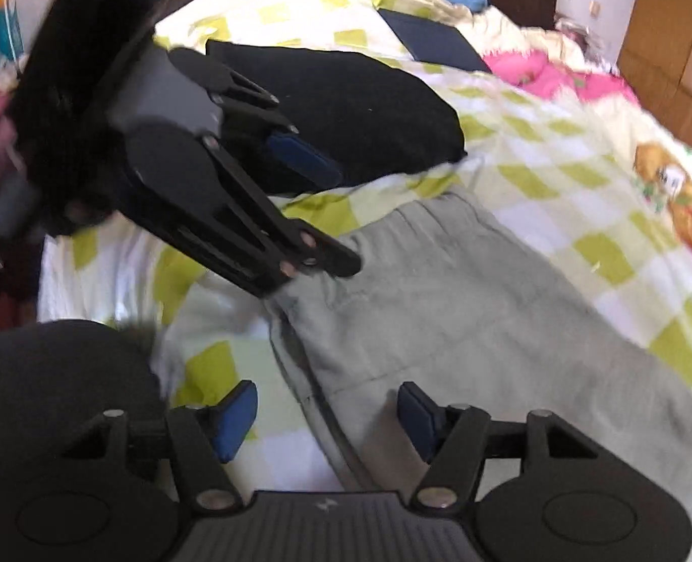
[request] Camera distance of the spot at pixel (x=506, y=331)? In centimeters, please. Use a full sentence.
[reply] The spot at pixel (x=506, y=331) lies at roughly 19.6 cm from the camera.
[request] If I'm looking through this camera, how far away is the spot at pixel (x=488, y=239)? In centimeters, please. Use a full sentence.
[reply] The spot at pixel (x=488, y=239) sits 23.9 cm from the camera.
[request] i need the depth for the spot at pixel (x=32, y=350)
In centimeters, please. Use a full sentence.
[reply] From the viewpoint of this photo, the spot at pixel (x=32, y=350) is 14.9 cm away.
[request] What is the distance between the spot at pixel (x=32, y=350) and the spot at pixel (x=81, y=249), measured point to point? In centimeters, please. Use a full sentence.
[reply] Measured point to point, the spot at pixel (x=32, y=350) and the spot at pixel (x=81, y=249) are 13.8 cm apart.
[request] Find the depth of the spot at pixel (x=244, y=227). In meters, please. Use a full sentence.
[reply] Seen from the camera, the spot at pixel (x=244, y=227) lies at a depth of 0.139 m.
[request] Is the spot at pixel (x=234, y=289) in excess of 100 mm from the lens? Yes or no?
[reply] Yes
